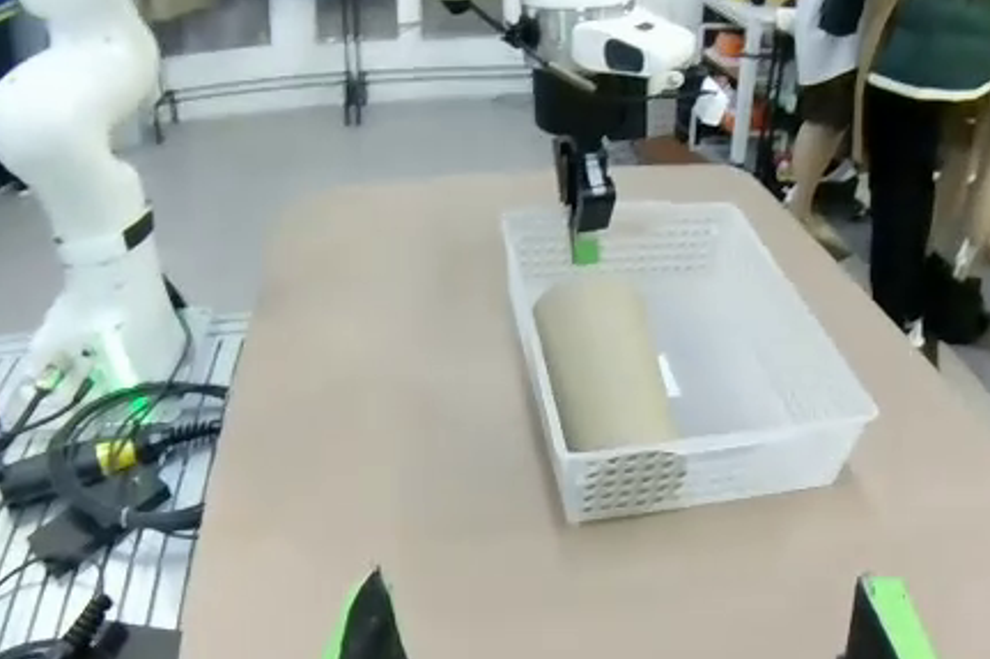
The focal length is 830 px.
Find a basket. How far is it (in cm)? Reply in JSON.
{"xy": [740, 313], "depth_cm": 73.4}
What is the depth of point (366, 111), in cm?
380.0
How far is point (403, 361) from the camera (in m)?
0.674
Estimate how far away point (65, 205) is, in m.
0.685
